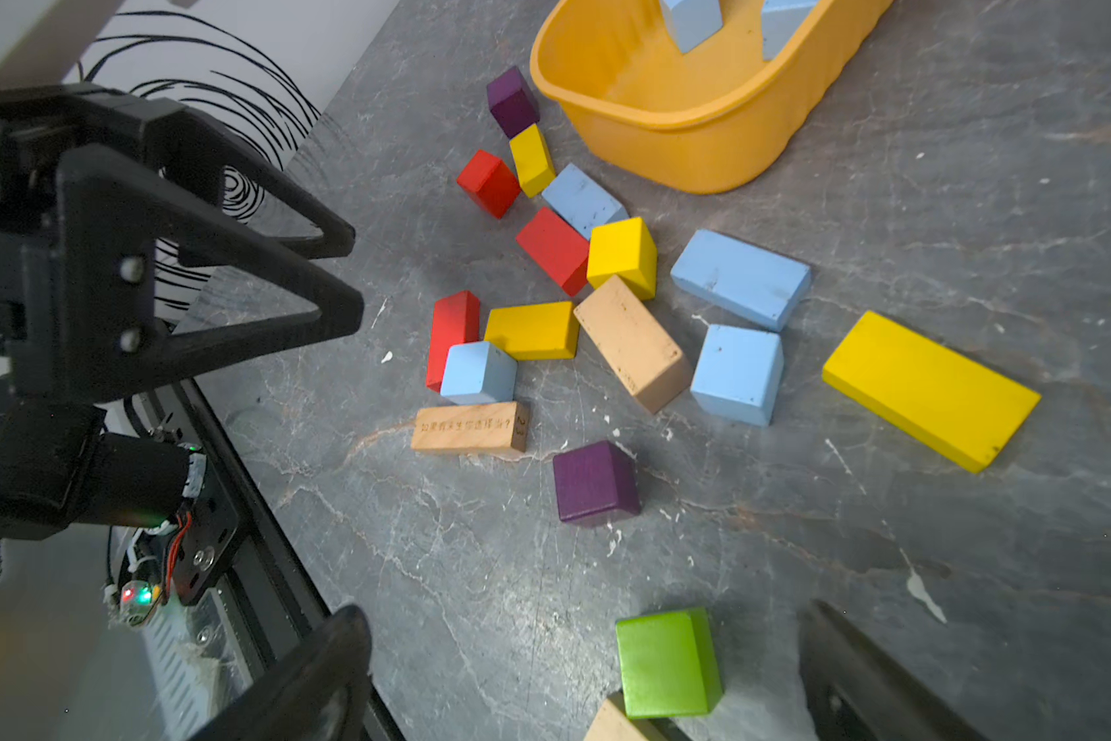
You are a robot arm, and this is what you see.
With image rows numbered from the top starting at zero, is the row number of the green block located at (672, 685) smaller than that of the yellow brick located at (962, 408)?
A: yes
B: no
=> B
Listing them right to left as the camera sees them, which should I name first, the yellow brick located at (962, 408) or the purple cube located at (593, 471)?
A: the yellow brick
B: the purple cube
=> A
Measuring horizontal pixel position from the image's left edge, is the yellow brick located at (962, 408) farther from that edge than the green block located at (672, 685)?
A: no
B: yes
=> B
